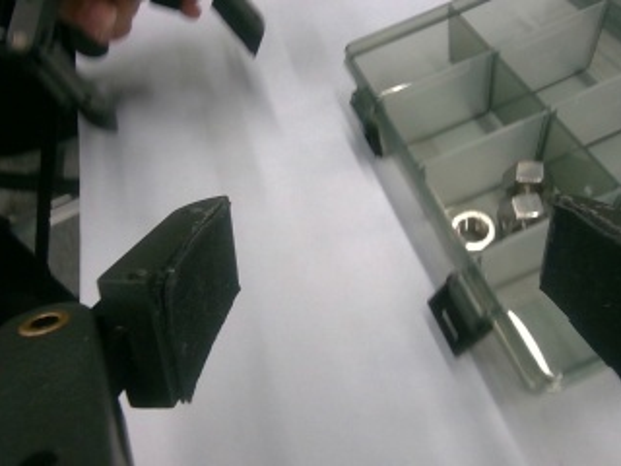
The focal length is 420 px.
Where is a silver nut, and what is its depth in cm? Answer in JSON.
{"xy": [522, 208], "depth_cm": 19.2}
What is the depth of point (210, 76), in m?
0.314
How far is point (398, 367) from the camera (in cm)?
18.2
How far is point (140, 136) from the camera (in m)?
0.296
